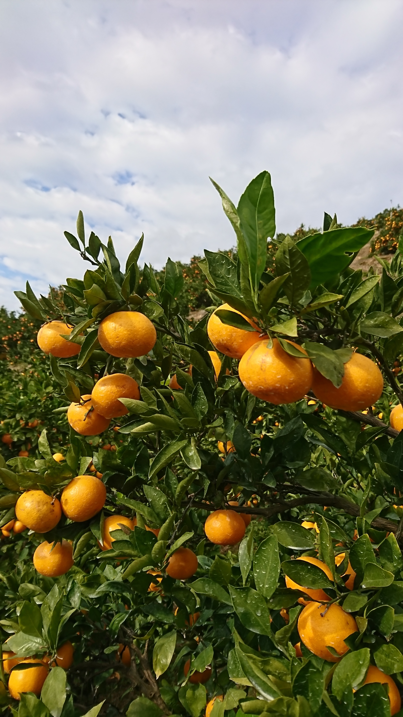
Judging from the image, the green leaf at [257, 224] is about 0.11 m long.
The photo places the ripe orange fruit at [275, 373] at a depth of 0.39 m.
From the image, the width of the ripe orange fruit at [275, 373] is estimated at 0.07 m.
